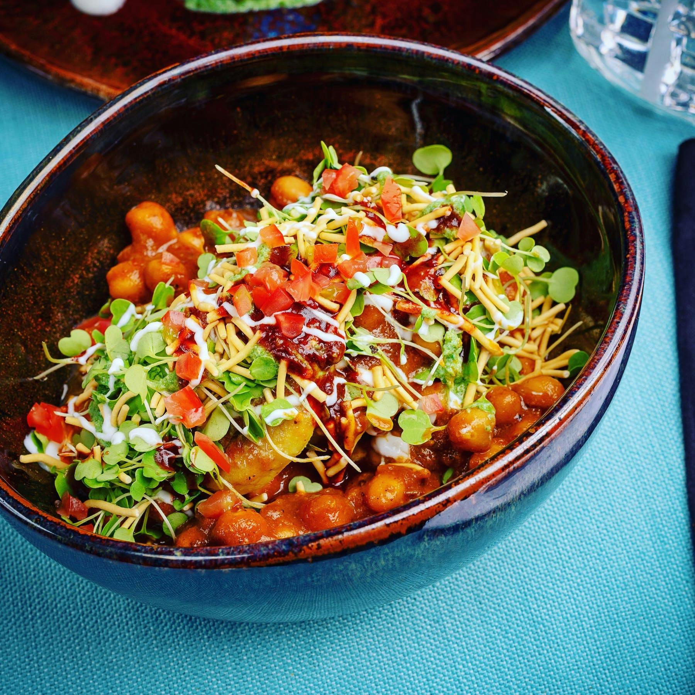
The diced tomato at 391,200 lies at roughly 306 mm from the camera.
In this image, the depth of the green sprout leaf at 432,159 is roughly 340 mm.
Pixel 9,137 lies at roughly 423 mm from the camera.
